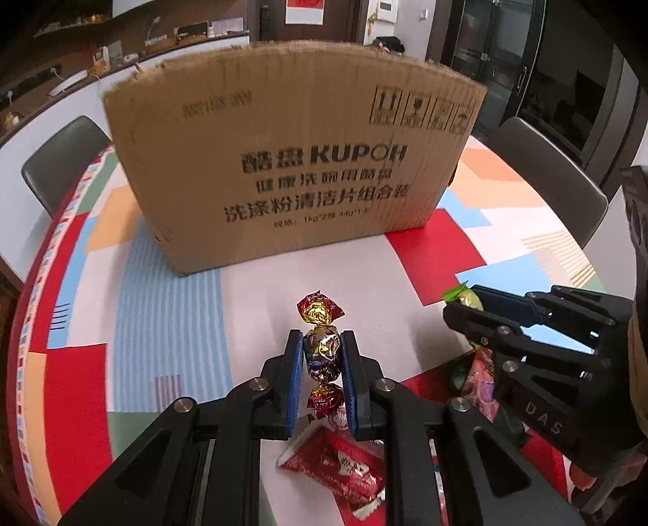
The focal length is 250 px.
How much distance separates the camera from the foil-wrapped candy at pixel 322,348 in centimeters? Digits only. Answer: 11.0
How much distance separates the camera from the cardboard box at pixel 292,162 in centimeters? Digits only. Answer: 12.8
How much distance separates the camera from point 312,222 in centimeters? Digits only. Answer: 17.6
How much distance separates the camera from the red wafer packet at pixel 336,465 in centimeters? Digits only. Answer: 9.9
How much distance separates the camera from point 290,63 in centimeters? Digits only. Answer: 8.0
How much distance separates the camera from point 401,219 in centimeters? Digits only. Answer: 20.6
